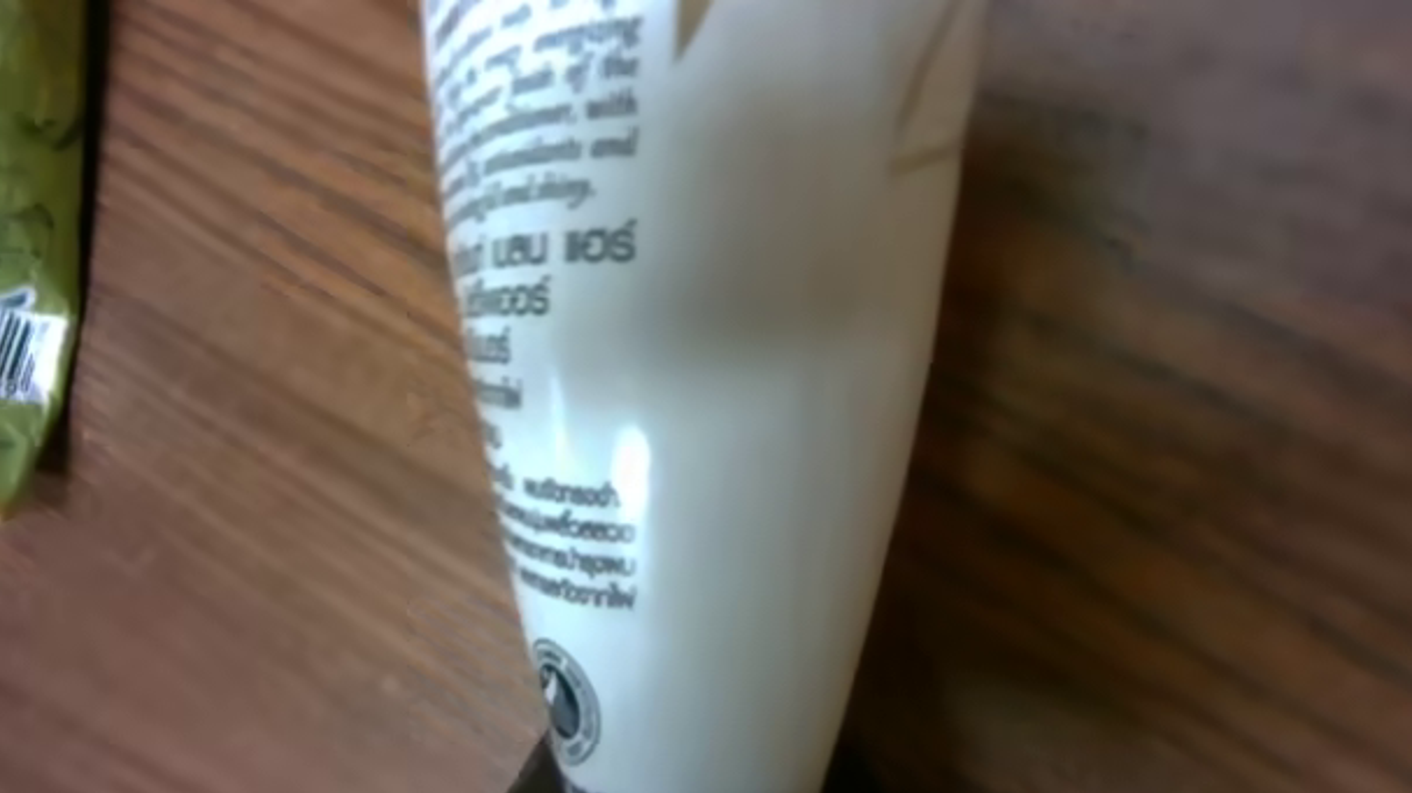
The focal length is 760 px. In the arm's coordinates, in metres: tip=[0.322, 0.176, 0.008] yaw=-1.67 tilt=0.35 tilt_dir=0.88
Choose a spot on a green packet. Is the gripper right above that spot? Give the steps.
Green packet: at (36, 61)
Going straight down, the gripper lands at: (730, 628)
Gap right in the image ≈ -0.111 m
Gap up in the image ≈ 0.081 m
Image right, in the arm's axes = (cos(yaw), sin(yaw)) = (cos(-1.67), sin(-1.67)) = (-0.099, -0.995)
Image up, in the arm's axes = (-sin(yaw), cos(yaw)) = (0.995, -0.099)
Move = gap right × image right + gap up × image up = -0.111 × (-0.099, -0.995) + 0.081 × (0.995, -0.099) = (0.092, 0.102) m
New position = tip + move = (0.322, 0.176) + (0.092, 0.102) = (0.414, 0.278) m
Distance to move = √(0.092² + 0.102²) = 0.137 m
Lined up (within 0.02 m)? 0.137 ≥ 0.02, so no
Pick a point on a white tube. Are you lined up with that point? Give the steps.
White tube: at (696, 159)
Going straight down, the gripper lands at: (730, 628)
Gap right in the image ≈ 0.008 m (measured in the arm's xy plane; from this camera angle, the point appears left of the landing spot)
Gap up in the image ≈ 0.061 m
Image right, in the arm's axes = (cos(yaw), sin(yaw)) = (cos(-1.67), sin(-1.67)) = (-0.099, -0.995)
Image up, in the arm's axes = (-sin(yaw), cos(yaw)) = (0.995, -0.099)
Move = gap right × image right + gap up × image up = 0.008 × (-0.099, -0.995) + 0.061 × (0.995, -0.099) = (0.060, -0.014) m
New position = tip + move = (0.322, 0.176) + (0.060, -0.014) = (0.382, 0.162) m
Distance to move = √(0.060² + (-0.014)²) = 0.062 m
Lined up (within 0.02 m)? 0.062 ≥ 0.02, so no
